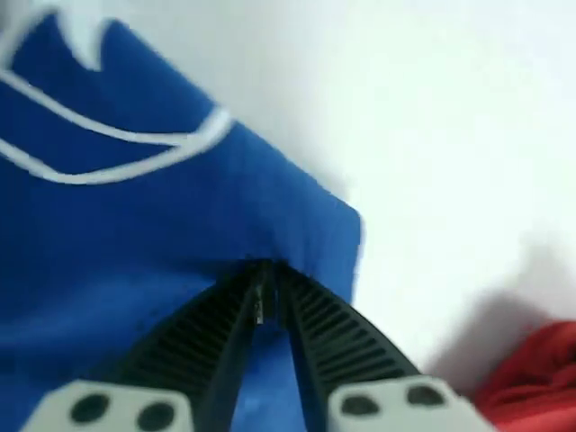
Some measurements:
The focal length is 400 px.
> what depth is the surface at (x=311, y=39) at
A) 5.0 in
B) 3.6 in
A
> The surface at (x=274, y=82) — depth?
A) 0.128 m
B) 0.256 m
A
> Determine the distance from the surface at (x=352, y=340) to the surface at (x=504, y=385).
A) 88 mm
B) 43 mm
A
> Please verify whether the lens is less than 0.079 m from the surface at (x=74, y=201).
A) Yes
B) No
B
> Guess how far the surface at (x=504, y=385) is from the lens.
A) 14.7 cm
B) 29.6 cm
A
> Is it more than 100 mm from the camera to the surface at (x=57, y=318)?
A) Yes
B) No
A
